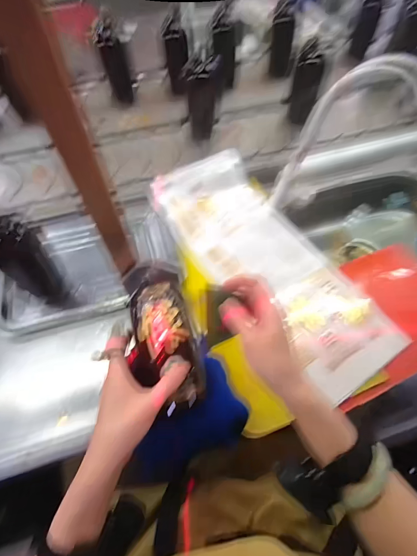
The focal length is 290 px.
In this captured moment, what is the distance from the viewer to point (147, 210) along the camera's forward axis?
0.651 m

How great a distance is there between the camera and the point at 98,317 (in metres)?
0.527

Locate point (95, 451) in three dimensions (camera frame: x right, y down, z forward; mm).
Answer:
(-117, 179, 302)

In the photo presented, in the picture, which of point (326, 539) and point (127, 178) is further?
point (127, 178)

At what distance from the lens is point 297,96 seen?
72.7 centimetres

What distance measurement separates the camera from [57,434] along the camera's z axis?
43.0 cm

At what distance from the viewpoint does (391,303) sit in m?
0.533

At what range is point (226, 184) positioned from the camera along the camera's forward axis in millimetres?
687

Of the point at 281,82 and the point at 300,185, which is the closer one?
the point at 300,185

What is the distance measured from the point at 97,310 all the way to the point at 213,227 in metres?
0.284

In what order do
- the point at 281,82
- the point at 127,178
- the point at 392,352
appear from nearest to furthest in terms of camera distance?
the point at 392,352 < the point at 127,178 < the point at 281,82

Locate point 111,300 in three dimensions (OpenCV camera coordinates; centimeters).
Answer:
(-17.7, 4.2, 53.4)

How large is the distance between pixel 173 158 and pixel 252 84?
41.9 cm

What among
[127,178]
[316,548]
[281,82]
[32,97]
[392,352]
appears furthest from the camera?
[281,82]

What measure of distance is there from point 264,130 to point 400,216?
425 millimetres

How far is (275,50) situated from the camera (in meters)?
0.861

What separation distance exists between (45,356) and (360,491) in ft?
1.561

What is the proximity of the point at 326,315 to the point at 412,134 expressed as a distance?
0.581m

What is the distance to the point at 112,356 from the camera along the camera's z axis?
1.184 feet

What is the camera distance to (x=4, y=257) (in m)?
0.431

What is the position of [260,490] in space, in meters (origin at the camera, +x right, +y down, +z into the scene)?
(0.072, 0.293, 0.403)

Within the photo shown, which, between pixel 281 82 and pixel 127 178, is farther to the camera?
pixel 281 82

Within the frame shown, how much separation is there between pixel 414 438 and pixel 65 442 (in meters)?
0.865
